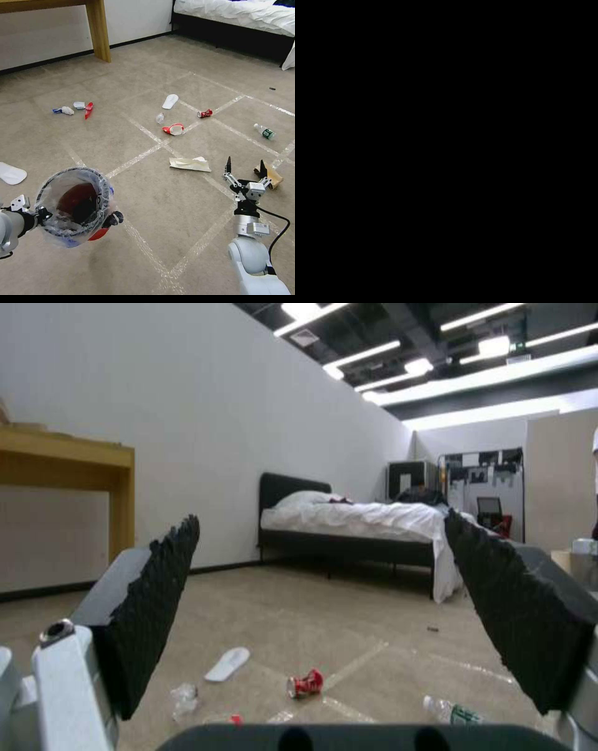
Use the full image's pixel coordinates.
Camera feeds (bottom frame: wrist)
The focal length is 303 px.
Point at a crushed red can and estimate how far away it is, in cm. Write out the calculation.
Location: (305, 683)
Endpoints: (287, 688), (323, 680)
Apparent size = sqrt((323 - 287)^2 + (688 - 680)^2) = 37 px
Actual size: about 13.1 cm
Depth = focal length * actual size / apparent size = 303 * 13.1 / 37 = 107.3 cm
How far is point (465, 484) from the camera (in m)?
5.303
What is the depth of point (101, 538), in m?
2.286
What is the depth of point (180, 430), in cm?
273.3
